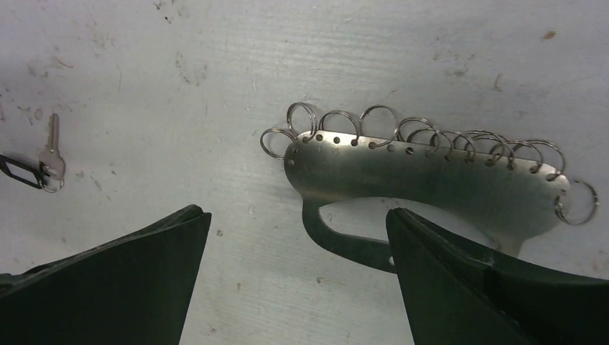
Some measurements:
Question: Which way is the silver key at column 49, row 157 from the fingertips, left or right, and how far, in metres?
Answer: Left: 0.198 metres.

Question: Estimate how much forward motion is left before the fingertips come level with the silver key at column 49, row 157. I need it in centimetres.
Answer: 8.5 centimetres.

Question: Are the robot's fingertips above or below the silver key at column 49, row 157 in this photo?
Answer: Below.

